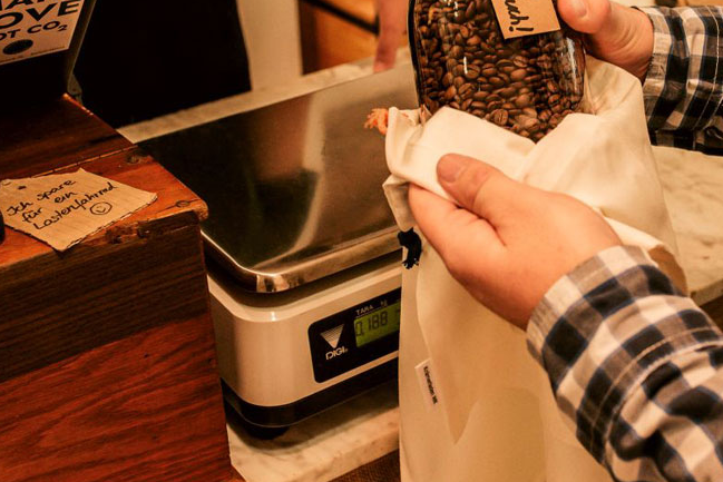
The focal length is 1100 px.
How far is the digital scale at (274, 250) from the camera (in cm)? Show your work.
Edge pixels: (271, 103), (367, 390)
Physical span ≈ 24.7 cm
Span in pixels = √((367 - 271)² + (390 - 103)²) = 303 px
Distance from the camera = focal length · physical span / span in pixels = 1100 · 24.7 / 303 = 89.7 cm
